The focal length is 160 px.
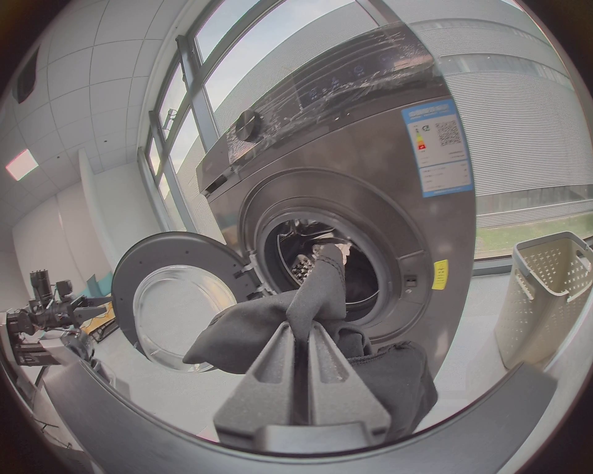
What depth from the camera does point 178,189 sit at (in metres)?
2.143

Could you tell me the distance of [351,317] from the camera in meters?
0.360

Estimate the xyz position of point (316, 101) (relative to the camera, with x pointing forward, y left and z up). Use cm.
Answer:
(17.5, -2.6, 18.0)

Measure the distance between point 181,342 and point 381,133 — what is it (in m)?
0.647

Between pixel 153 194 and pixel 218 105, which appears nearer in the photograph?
pixel 218 105

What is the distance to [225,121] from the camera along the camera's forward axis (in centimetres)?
113.3

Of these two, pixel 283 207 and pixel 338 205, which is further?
pixel 283 207

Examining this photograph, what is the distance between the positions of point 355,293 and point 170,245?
516mm

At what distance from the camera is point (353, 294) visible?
435 mm

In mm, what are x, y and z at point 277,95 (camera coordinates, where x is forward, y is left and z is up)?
(204, 31, 227)

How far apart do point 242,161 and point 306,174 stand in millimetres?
141

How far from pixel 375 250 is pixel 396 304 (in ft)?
0.405

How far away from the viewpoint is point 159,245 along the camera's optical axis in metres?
0.323

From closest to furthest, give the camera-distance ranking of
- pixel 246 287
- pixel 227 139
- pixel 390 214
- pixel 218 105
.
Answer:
pixel 390 214 → pixel 227 139 → pixel 246 287 → pixel 218 105

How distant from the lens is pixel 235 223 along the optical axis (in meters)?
0.413

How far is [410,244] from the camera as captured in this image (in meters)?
0.204

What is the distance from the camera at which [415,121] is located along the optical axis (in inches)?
5.26

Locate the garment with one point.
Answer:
(259,328)
